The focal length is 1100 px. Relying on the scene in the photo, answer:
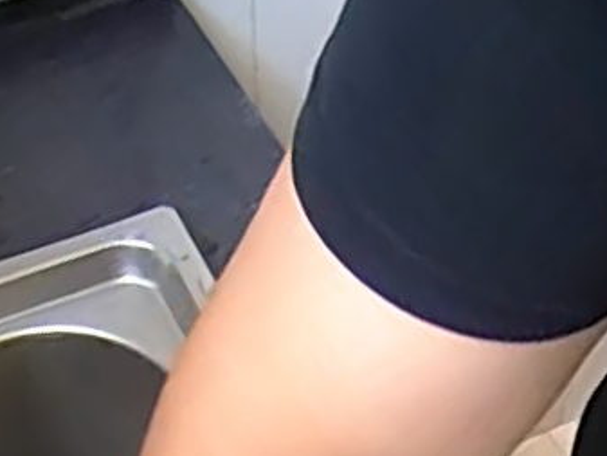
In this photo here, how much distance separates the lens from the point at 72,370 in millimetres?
533

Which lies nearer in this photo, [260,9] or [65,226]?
[65,226]

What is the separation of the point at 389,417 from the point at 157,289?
24.5 centimetres

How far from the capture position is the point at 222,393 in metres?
0.309

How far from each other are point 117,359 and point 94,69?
18.8cm

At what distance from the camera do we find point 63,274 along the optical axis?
524 mm

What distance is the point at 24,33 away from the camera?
63.8 centimetres

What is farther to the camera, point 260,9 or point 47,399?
point 260,9

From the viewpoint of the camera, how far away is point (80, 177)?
57.6 centimetres

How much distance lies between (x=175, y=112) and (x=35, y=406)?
177 mm

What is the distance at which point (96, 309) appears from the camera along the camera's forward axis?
1.715 feet

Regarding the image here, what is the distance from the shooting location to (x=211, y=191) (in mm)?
559

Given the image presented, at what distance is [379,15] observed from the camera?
0.287 m

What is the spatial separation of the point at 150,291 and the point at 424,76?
10.59 inches

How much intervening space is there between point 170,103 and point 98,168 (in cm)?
6.0

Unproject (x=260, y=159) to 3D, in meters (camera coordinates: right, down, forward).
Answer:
(-0.022, -0.035, 0.568)

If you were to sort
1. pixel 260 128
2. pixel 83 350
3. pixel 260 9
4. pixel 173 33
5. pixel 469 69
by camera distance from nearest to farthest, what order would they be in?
pixel 469 69 → pixel 83 350 → pixel 260 128 → pixel 173 33 → pixel 260 9

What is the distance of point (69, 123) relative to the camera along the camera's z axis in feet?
1.994

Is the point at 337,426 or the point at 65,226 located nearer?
the point at 337,426

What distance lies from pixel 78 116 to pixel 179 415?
1.074 ft

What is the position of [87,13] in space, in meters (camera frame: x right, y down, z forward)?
(-0.129, -0.128, 0.652)

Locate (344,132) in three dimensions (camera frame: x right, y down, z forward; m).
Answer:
(0.011, -0.025, 0.293)

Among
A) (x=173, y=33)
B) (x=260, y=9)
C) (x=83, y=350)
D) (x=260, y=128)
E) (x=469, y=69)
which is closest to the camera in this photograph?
(x=469, y=69)
